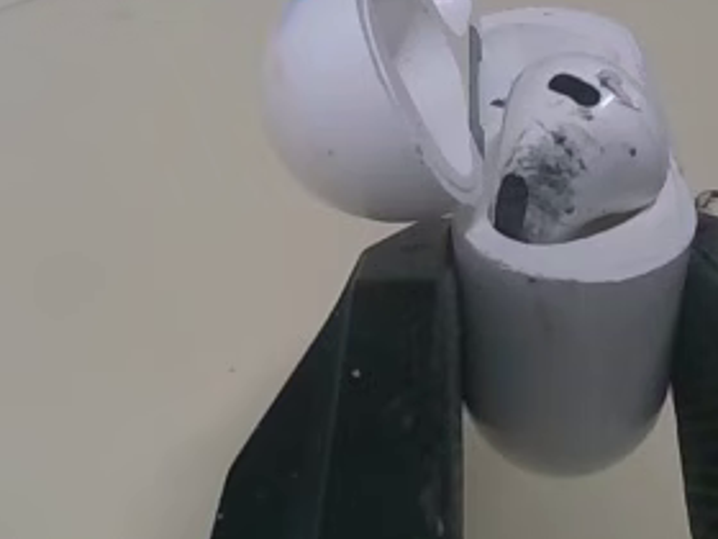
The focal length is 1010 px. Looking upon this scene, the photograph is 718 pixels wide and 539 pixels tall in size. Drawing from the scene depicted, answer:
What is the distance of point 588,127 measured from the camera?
7.4 centimetres

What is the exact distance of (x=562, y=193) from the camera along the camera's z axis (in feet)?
0.245

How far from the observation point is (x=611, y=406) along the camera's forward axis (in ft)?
0.272

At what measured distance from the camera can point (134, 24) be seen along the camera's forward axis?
0.277 m

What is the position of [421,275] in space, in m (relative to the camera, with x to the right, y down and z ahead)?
(0.005, 0.000, 0.075)

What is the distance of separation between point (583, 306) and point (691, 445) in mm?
16

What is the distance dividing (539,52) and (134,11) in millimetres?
219

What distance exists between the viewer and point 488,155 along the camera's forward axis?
3.09 inches

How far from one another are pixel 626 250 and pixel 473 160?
0.014 meters

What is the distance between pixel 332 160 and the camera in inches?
2.99

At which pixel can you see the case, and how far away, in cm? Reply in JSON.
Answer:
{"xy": [560, 324], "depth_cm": 7.6}

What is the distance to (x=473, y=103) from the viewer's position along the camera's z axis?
0.269ft

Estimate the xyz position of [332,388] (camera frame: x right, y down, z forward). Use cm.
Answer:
(-0.2, 0.8, 6.9)

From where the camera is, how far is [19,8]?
28.3 centimetres
